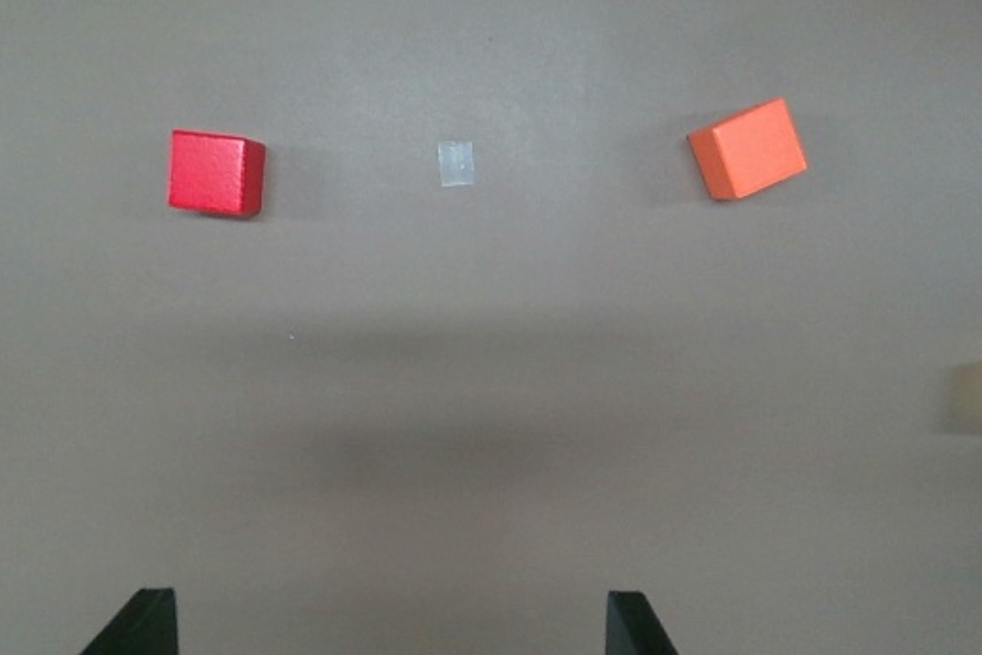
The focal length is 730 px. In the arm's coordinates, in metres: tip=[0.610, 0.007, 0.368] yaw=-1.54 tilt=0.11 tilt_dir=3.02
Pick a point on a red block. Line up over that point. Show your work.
Red block: pixel (219, 172)
Spot straight below the gripper: (434, 318)
Gap right in the picture ~ -0.136 m
Gap up in the picture ~ 0.105 m
Picture right, in the arm's axes = (cos(yaw), sin(yaw)) = (cos(-1.54), sin(-1.54)) = (0.031, -1.000)
Picture up, in the arm's axes = (-sin(yaw), cos(yaw)) = (1.000, 0.031)
Move = gap right * picture right + gap up * picture up = -0.136 * (0.031, -1.000) + 0.105 * (1.000, 0.031) = (0.101, 0.139) m
Target = tip + move = (0.610, 0.007) + (0.101, 0.139) = (0.711, 0.146) m
Length of the move = sqrt(0.101**2 + 0.139**2) = 0.172 m
Lined up before moving (within 0.02 m)? 0.172 >= 0.02, so no
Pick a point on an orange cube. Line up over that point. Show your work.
Orange cube: pixel (749, 149)
Spot straight below the gripper: (434, 318)
Gap right in the picture ~ 0.205 m
Gap up in the picture ~ 0.114 m
Picture right, in the arm's axes = (cos(yaw), sin(yaw)) = (cos(-1.54), sin(-1.54)) = (0.031, -1.000)
Picture up, in the arm's axes = (-sin(yaw), cos(yaw)) = (1.000, 0.031)
Move = gap right * picture right + gap up * picture up = 0.205 * (0.031, -1.000) + 0.114 * (1.000, 0.031) = (0.120, -0.201) m
Target = tip + move = (0.610, 0.007) + (0.120, -0.201) = (0.730, -0.194) m
Length of the move = sqrt(0.120**2 + (-0.201)**2) = 0.234 m
Lined up before moving (within 0.02 m)? 0.234 >= 0.02, so no
